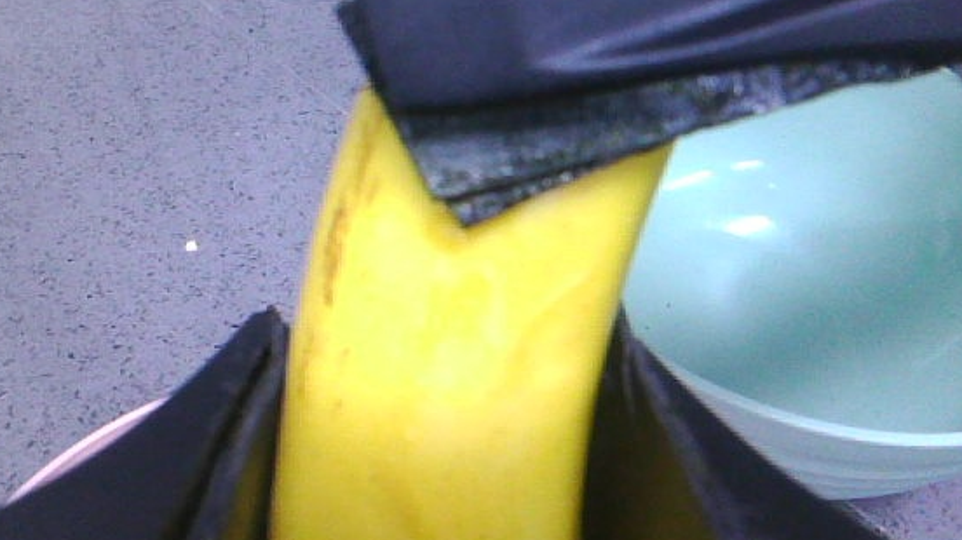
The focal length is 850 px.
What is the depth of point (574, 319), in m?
0.095
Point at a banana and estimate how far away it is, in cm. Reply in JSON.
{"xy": [448, 344], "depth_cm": 9.1}
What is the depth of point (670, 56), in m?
0.078
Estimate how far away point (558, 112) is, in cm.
8.5
